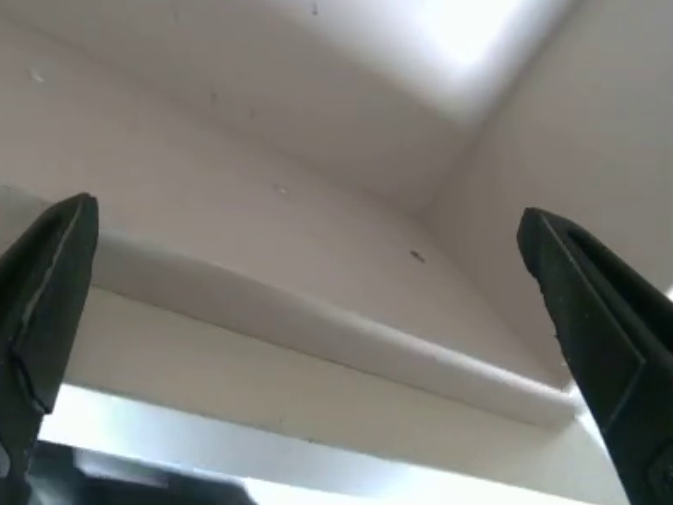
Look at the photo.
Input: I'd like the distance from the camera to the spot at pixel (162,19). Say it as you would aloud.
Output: twenty-four centimetres
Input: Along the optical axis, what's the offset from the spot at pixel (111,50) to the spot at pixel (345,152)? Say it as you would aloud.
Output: six centimetres
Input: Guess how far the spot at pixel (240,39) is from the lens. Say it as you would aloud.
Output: twenty-five centimetres
